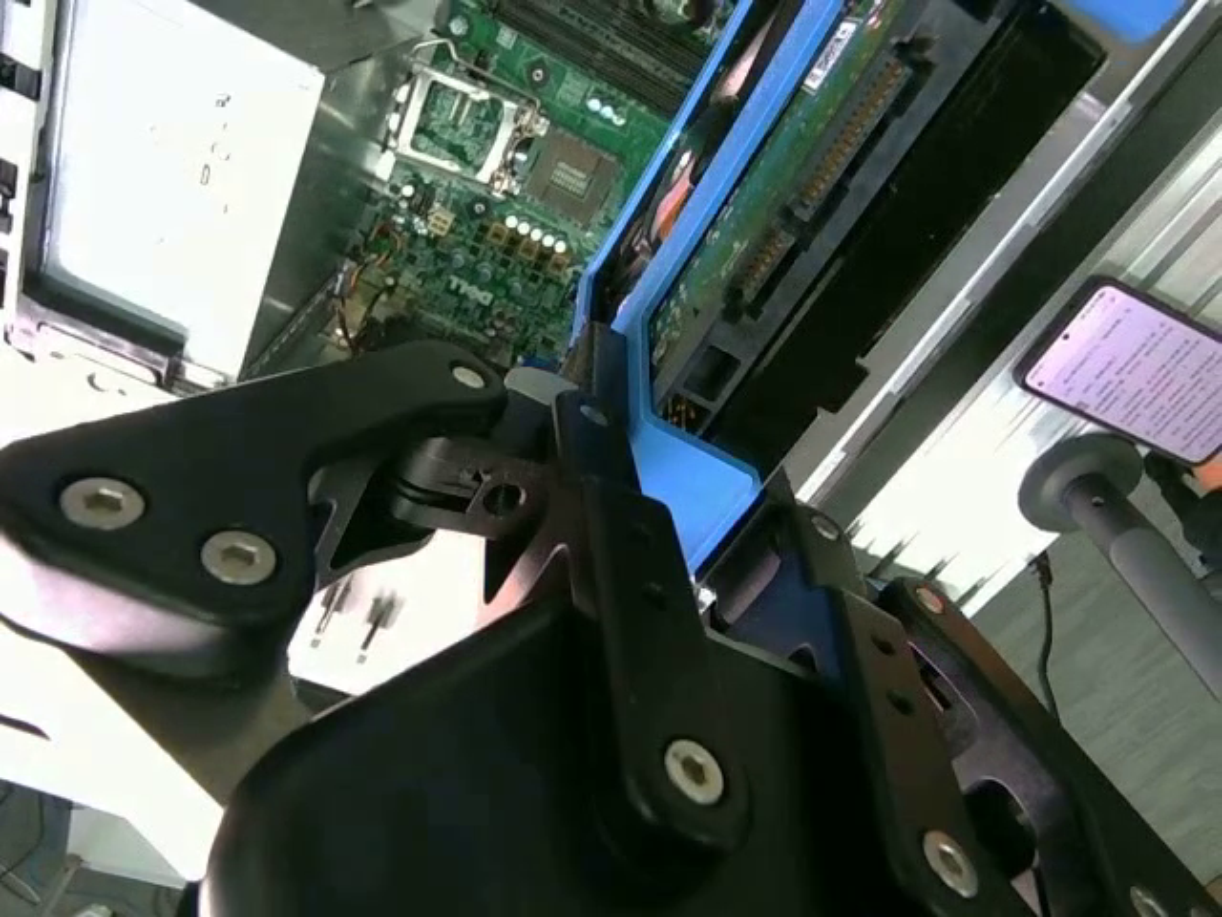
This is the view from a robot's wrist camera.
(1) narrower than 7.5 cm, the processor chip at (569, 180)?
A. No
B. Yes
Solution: B. Yes
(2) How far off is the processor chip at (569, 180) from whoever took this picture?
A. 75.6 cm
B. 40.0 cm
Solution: B. 40.0 cm
